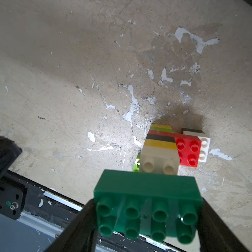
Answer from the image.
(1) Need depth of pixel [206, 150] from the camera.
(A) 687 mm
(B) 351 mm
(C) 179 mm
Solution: C
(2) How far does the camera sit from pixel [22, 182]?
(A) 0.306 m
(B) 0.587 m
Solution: A
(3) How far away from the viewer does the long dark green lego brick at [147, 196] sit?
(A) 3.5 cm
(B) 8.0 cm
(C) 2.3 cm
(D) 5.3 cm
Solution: B
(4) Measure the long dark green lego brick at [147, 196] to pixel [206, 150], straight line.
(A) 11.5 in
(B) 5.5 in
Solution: B
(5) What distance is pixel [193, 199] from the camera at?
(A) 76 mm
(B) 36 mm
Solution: A
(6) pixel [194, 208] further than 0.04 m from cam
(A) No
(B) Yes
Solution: B
